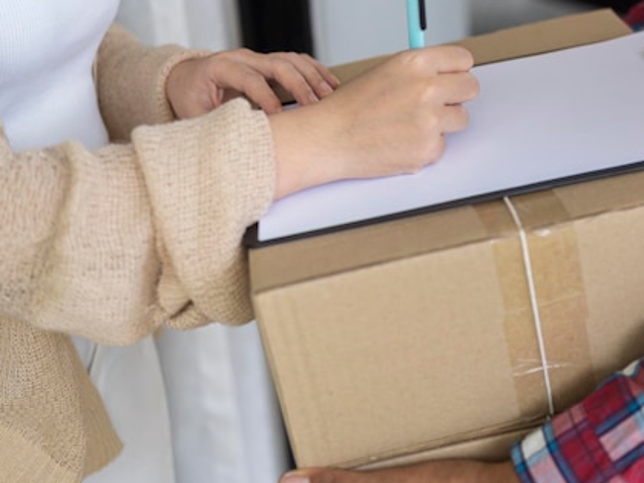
- the blue pen at pixel (416, 8)/the knit sleeve at pixel (135, 82) farther from lens: The knit sleeve.
